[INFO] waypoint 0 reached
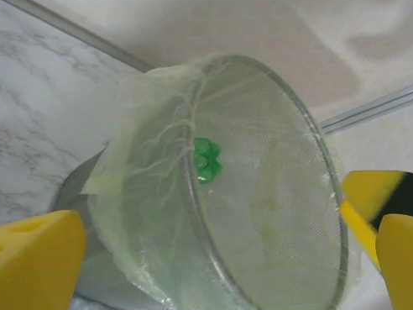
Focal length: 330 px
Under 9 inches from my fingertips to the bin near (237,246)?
no

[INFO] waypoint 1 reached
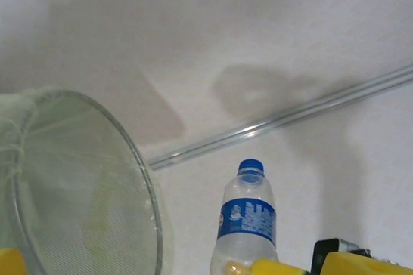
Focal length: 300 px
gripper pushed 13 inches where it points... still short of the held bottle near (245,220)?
no

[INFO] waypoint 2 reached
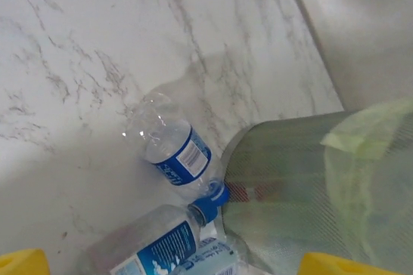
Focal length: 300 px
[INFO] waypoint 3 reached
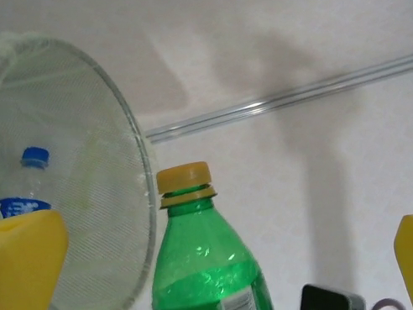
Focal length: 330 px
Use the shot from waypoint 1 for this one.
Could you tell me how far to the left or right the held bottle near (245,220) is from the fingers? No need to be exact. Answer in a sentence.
It's 3 inches right.

